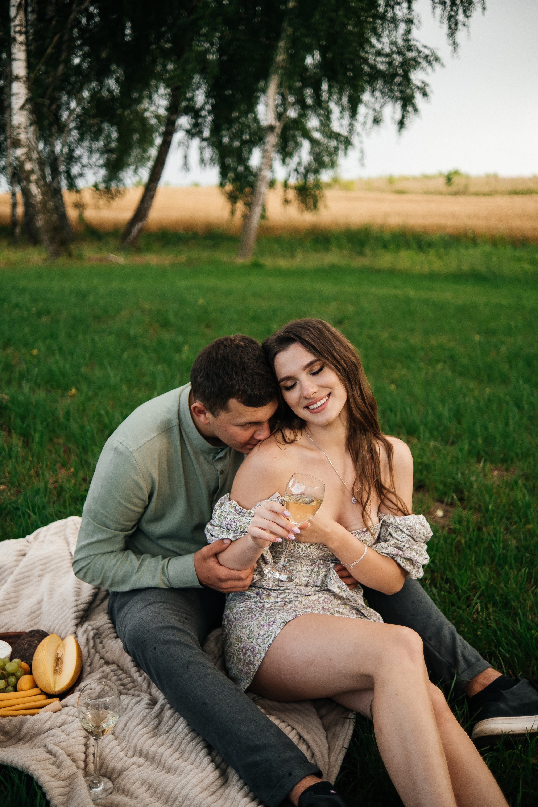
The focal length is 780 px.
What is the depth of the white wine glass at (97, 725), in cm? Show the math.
Edge pixels: (98, 680), (98, 798)
Actual size ≈ 21.2 cm
Apparent size = 798 - 680 = 118 px
Distance = focal length · actual size / apparent size = 780 · 21.2 / 118 = 140.1 cm
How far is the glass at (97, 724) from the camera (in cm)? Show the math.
Edge pixels: (98, 680), (98, 799)
Actual size ≈ 21.1 cm
Apparent size = 799 - 680 = 119 px
Distance = focal length · actual size / apparent size = 780 · 21.1 / 119 = 138.3 cm
